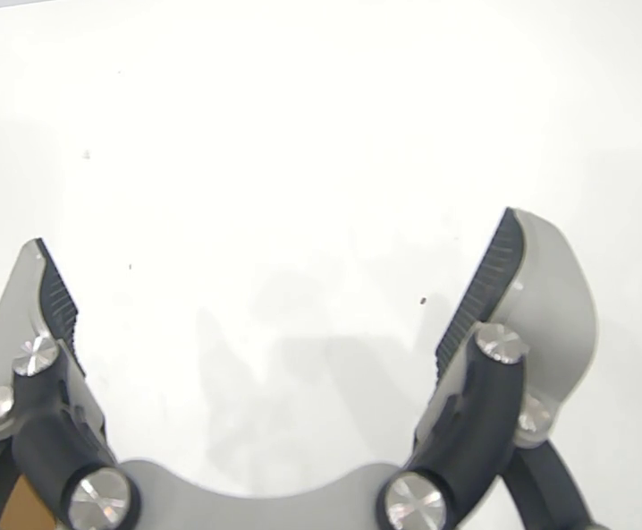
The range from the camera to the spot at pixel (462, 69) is 276 millimeters.
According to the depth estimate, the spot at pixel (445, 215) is 245 millimeters from the camera.
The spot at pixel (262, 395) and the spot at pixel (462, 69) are 230 millimeters apart.
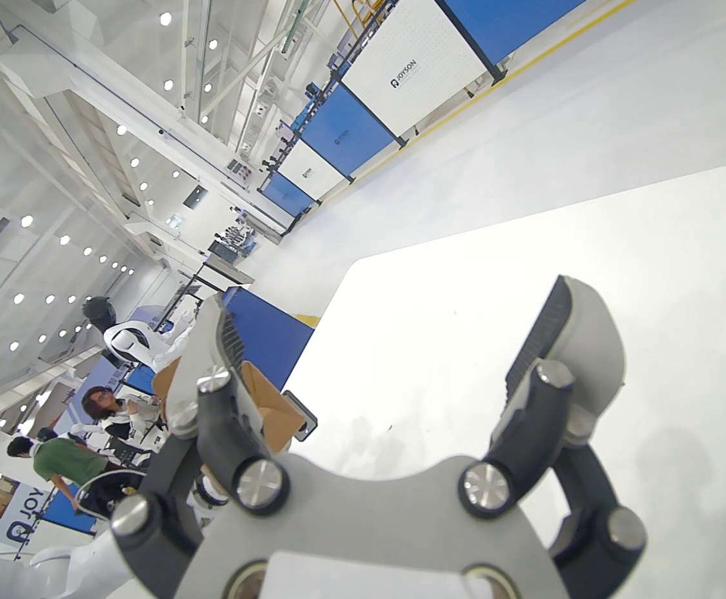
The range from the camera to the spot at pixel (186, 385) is 88 millimeters.
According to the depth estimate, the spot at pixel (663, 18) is 1443 millimeters from the camera.
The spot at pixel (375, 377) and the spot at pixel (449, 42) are 3348 millimeters apart.
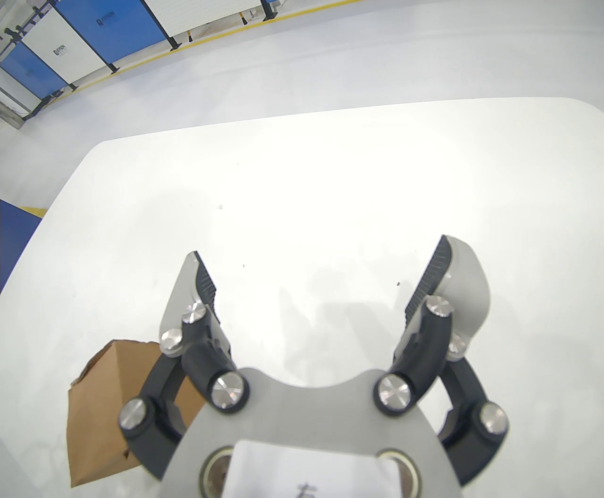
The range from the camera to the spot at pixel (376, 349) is 200 millimeters.
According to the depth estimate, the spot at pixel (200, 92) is 2077 millimeters from the camera.
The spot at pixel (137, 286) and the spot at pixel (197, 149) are 259 millimeters apart.
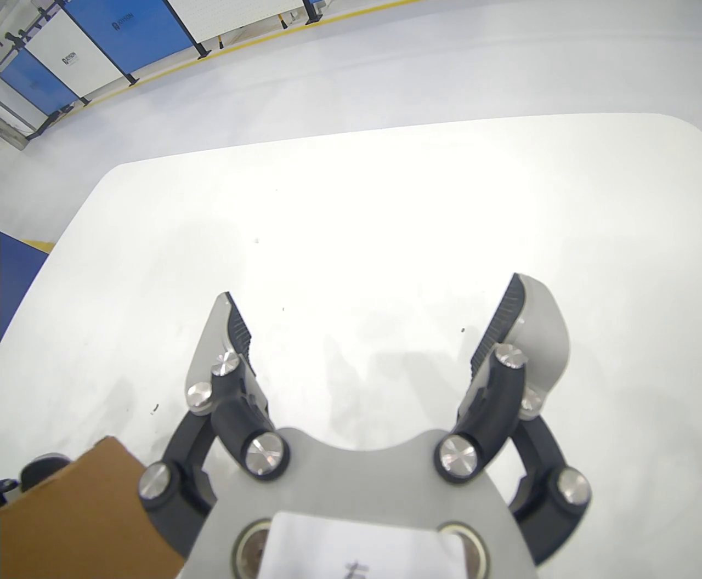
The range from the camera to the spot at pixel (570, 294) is 209 millimeters.
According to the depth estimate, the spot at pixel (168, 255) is 364 millimeters from the camera.
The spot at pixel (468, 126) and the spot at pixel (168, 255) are 437 millimeters apart.
